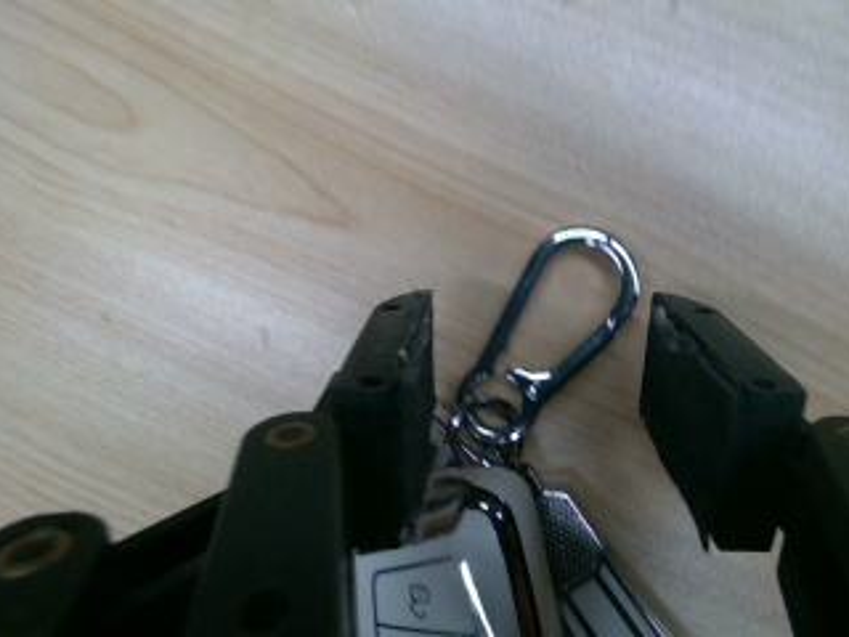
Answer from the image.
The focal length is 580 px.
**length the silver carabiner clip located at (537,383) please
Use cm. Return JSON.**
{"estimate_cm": 4.7}

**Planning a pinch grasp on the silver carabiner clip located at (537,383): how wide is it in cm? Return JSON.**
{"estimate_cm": 1.9}

